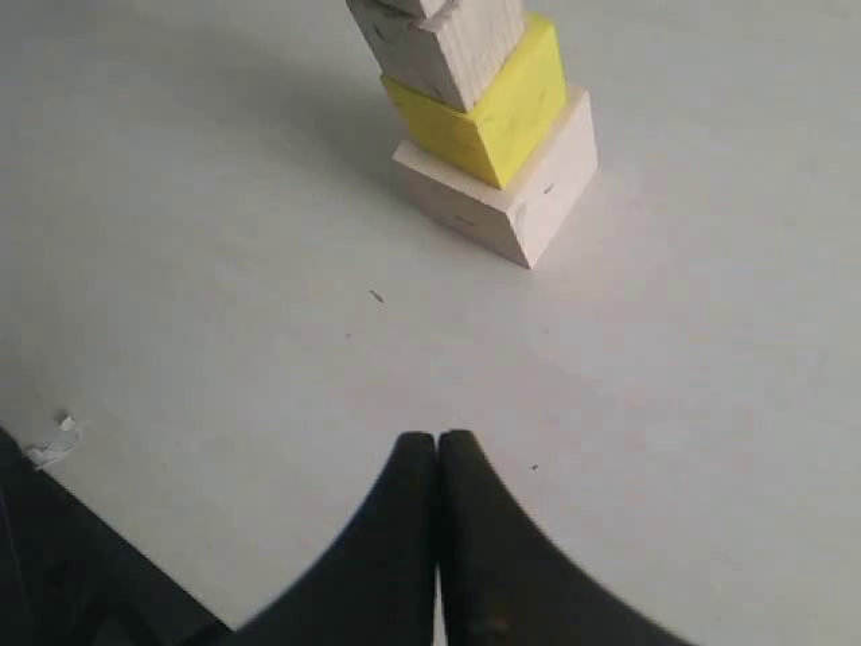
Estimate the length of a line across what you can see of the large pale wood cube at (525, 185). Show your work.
Actual span ≈ 10.8 cm
Edges: (431, 216), (596, 163)
Span in the image = √((596 − 431)² + (216 − 163)²) = 173 px
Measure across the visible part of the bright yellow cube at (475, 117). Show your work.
Actual span ≈ 8.1 cm
Edges: (418, 142), (564, 80)
Span in the image = √((564 − 418)² + (142 − 80)²) = 159 px
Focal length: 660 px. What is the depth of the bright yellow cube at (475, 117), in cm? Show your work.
Depth = focal length × actual span ÷ span in the image = 660 × 8.1 ÷ 159 = 33.6 cm
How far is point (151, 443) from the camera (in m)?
0.47
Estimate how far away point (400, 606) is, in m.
0.07
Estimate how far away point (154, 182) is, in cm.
54.7
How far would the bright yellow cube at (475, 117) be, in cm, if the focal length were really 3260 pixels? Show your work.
Depth = focal length × actual span ÷ span in the image = 3260 × 8.1 ÷ 159 = 166.1 cm
